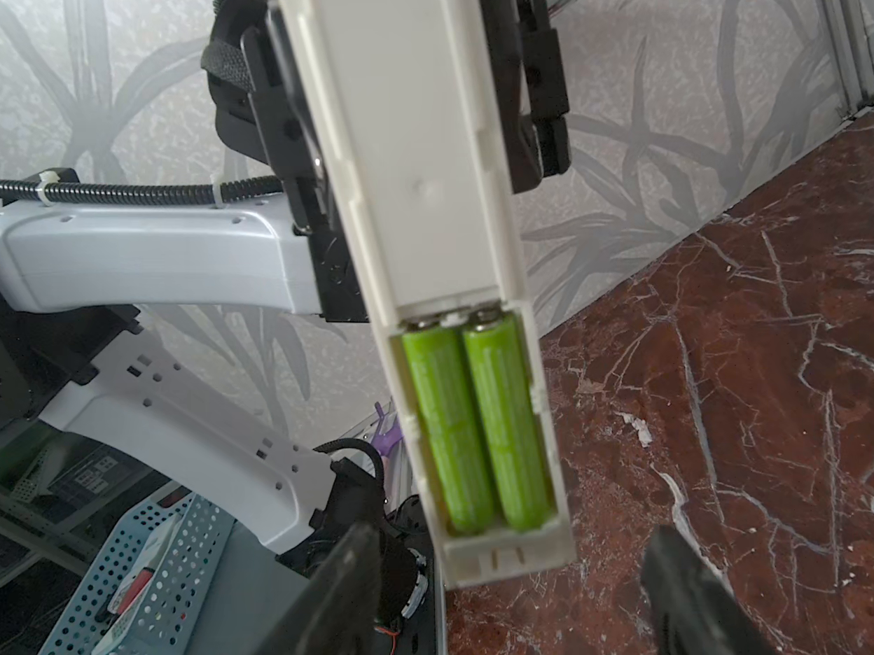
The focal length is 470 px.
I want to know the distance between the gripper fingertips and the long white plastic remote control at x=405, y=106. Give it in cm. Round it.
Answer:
8
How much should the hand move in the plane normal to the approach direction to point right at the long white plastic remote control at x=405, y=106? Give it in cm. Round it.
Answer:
1 to the left, 8 up
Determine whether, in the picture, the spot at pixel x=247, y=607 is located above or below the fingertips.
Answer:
below
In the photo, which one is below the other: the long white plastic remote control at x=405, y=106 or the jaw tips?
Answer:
the jaw tips
